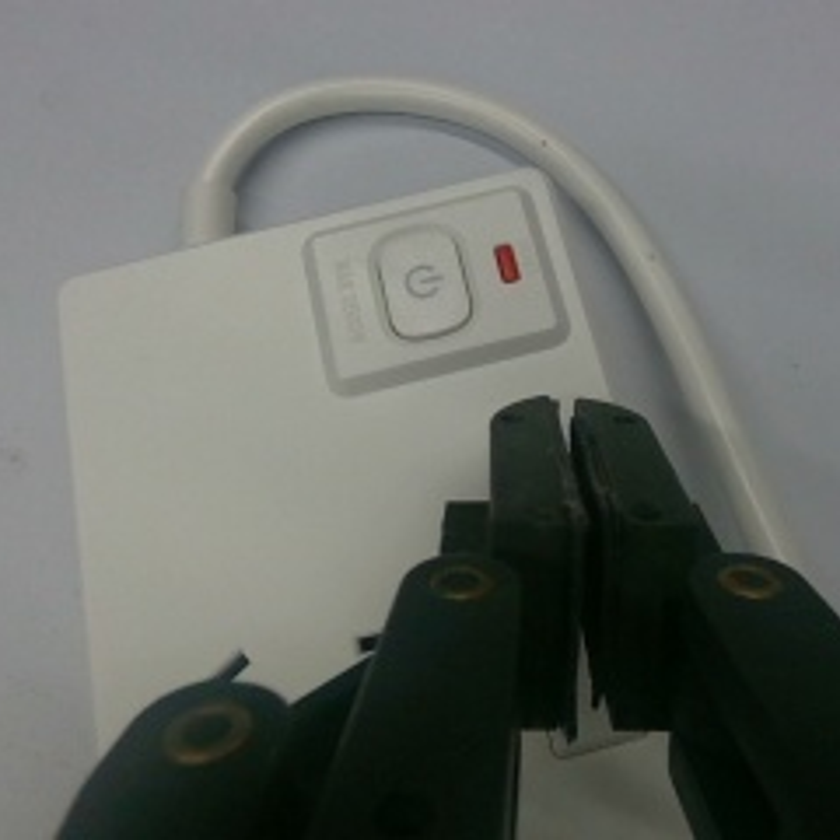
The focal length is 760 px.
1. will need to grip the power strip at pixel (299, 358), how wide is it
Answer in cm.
8.3 cm
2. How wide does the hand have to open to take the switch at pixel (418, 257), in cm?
1.3 cm
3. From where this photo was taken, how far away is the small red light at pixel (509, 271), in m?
0.120 m
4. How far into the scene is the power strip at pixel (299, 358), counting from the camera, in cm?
12.0 cm
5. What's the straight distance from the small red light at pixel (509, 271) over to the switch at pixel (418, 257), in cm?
1.5 cm
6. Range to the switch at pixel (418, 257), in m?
0.121 m
